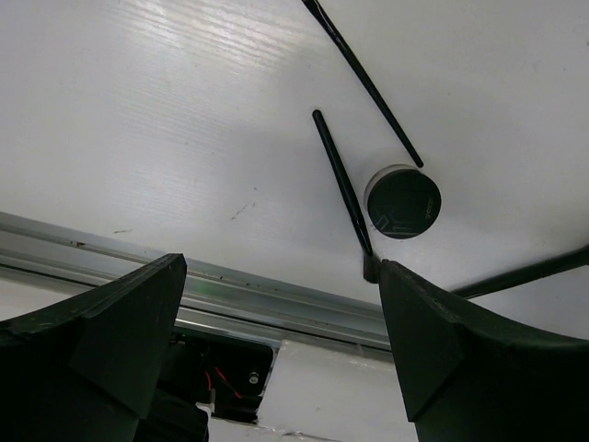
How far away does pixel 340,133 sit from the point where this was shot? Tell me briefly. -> In camera coordinates, pixel 340,133 has a depth of 31.0 centimeters.
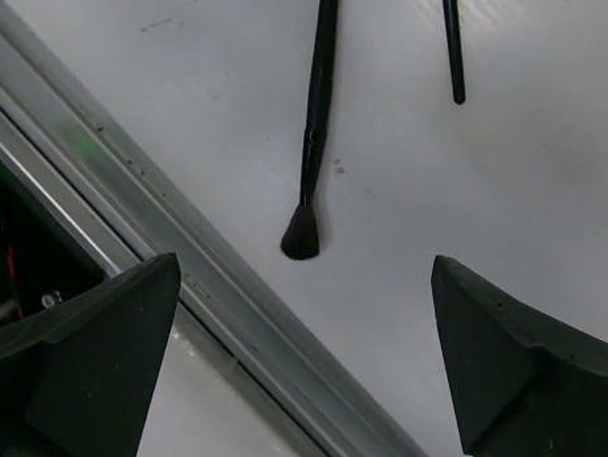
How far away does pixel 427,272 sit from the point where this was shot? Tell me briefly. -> In camera coordinates, pixel 427,272 has a depth of 27.3 centimeters.
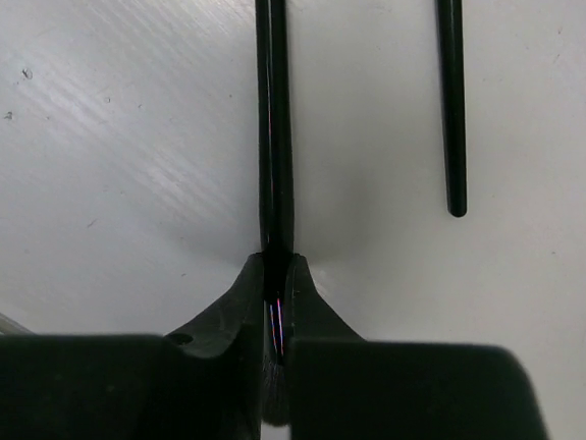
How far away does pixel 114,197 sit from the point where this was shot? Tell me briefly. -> In camera coordinates, pixel 114,197 has a depth of 13.7 centimeters.
